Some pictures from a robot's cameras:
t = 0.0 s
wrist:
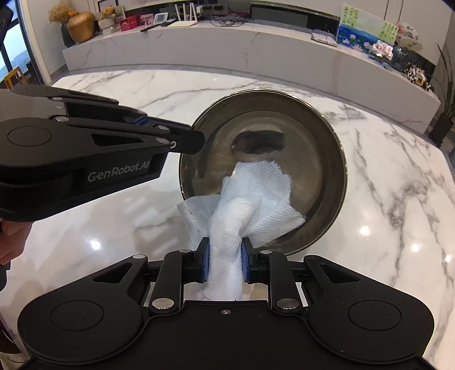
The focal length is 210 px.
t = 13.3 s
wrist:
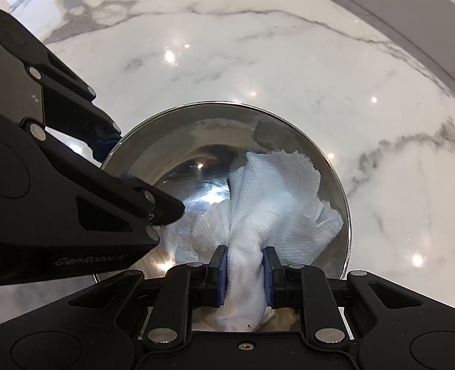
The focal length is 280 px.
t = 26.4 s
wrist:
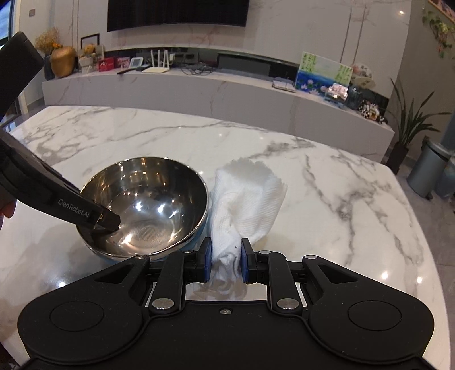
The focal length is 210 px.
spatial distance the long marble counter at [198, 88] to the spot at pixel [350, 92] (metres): 1.083
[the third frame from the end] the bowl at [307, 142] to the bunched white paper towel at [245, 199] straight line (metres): 0.061
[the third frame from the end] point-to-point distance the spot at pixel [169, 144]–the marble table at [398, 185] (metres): 0.315
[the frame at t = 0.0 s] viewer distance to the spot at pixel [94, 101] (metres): 0.113
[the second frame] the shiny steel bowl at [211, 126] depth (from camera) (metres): 0.148
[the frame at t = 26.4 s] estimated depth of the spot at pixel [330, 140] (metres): 1.343
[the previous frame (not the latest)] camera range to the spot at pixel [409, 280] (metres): 0.196
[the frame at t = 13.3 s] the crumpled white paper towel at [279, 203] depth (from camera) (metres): 0.145
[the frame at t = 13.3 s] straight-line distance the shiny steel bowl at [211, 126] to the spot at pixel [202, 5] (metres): 0.241
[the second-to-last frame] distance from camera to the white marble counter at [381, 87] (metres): 0.272
